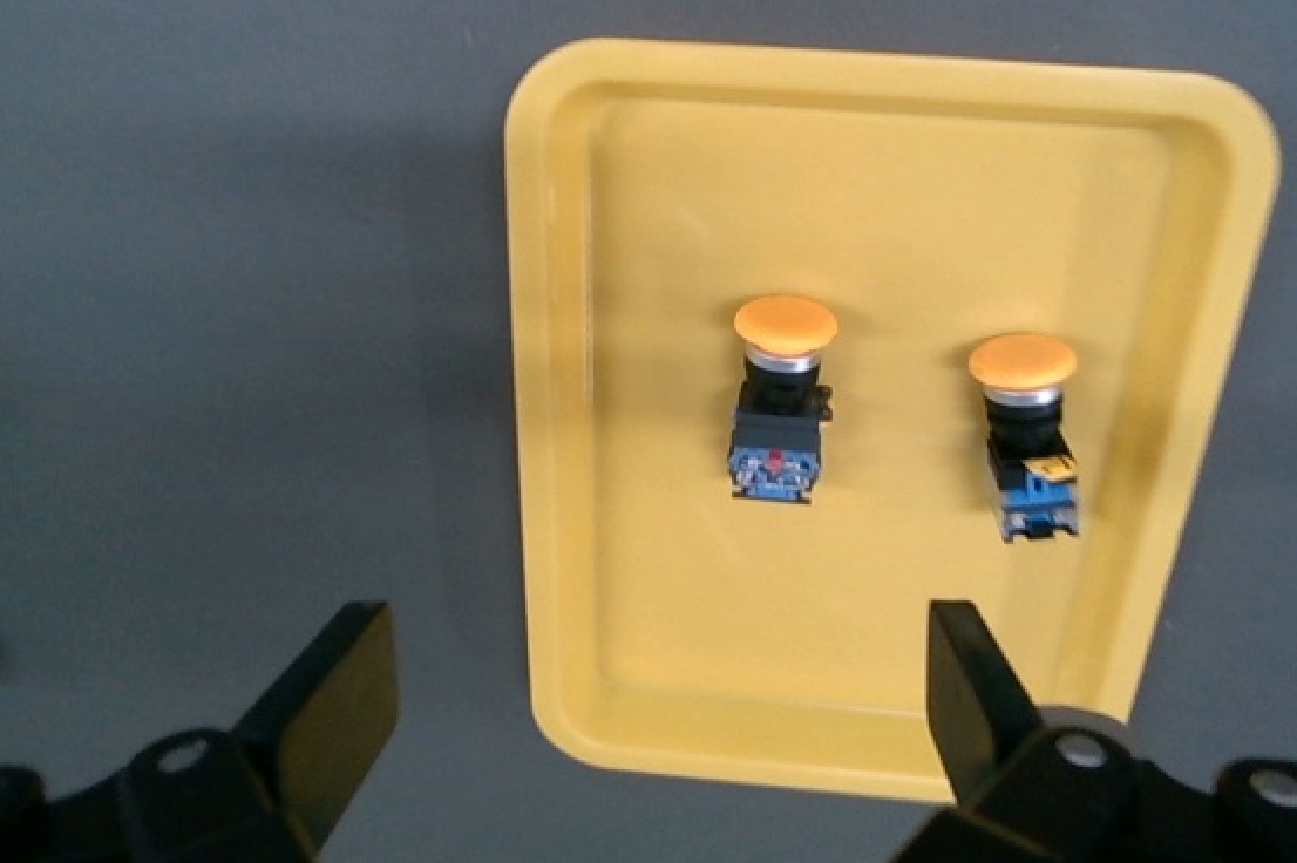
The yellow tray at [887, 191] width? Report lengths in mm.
266
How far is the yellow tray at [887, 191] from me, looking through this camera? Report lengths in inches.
13.6
